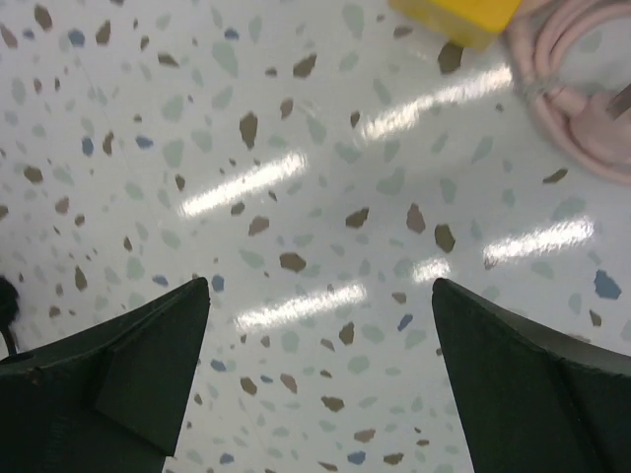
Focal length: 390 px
> Depth of point column 366, row 253 from the viewer? In metres, please.
0.279 metres
> Could you estimate how far point column 358, row 174 is from the camera? In metres, please.
0.264 metres
> which is deeper point column 348, row 379 or point column 503, row 189
point column 348, row 379
> nearer the camera? point column 410, row 41 or point column 403, row 323
point column 410, row 41
